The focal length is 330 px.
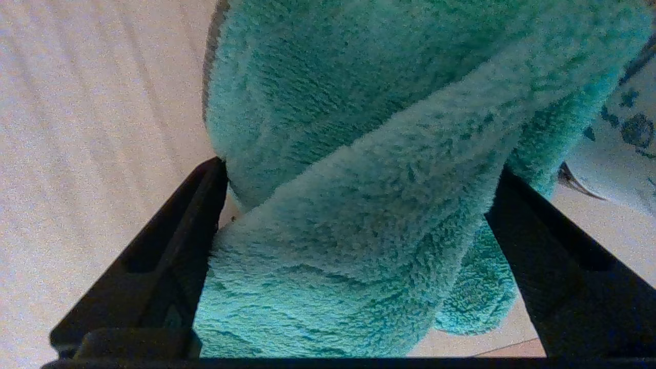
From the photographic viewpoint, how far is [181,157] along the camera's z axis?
5.57 inches

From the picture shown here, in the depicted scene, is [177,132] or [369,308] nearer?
[369,308]

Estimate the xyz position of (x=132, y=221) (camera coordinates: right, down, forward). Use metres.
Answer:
(-0.089, 0.016, 0.149)

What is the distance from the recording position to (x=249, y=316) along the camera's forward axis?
112mm

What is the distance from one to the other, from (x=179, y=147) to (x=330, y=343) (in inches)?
3.90

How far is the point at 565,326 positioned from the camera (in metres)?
0.076

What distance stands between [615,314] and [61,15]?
19.0 cm

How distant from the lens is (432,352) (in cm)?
16.5

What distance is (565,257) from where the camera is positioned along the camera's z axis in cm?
7.8

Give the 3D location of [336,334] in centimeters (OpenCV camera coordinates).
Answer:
(0.2, 5.0, 11.0)

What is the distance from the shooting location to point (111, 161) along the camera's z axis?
140 mm

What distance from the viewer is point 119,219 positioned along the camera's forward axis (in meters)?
0.148

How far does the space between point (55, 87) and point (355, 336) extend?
0.149 m

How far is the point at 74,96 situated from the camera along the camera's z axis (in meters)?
0.131

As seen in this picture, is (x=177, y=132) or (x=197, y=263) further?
(x=177, y=132)

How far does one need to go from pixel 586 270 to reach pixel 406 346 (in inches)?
2.41

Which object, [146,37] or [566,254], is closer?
[566,254]

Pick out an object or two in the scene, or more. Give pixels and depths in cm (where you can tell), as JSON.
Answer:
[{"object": "labelled bottle", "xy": [626, 138], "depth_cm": 7.9}, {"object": "cloth", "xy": [360, 102]}]
